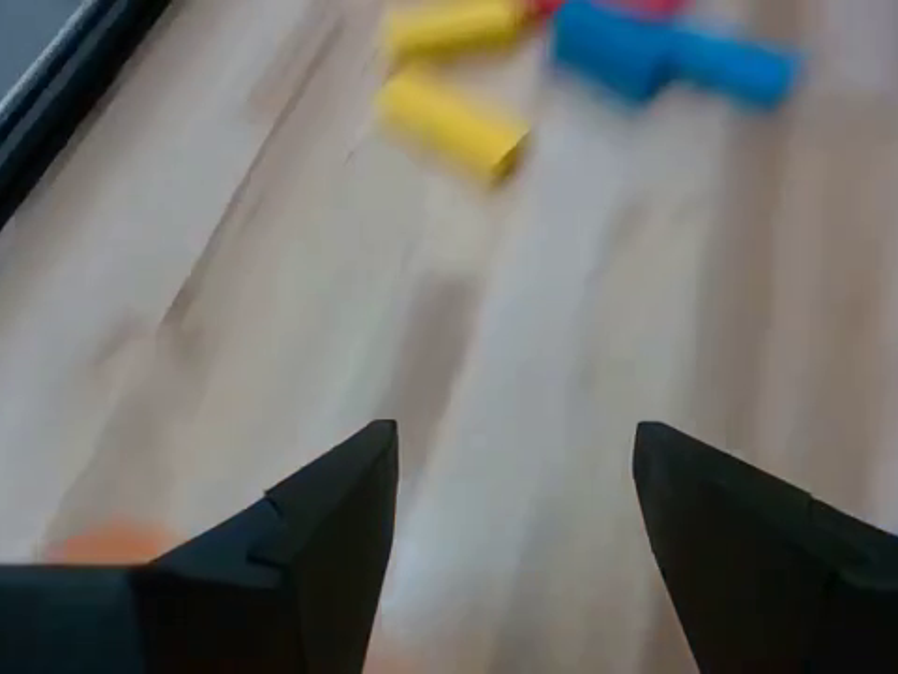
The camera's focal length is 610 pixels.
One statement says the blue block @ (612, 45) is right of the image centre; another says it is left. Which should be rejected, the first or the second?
the second
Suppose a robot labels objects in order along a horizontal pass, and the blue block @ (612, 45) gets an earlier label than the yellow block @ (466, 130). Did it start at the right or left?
right
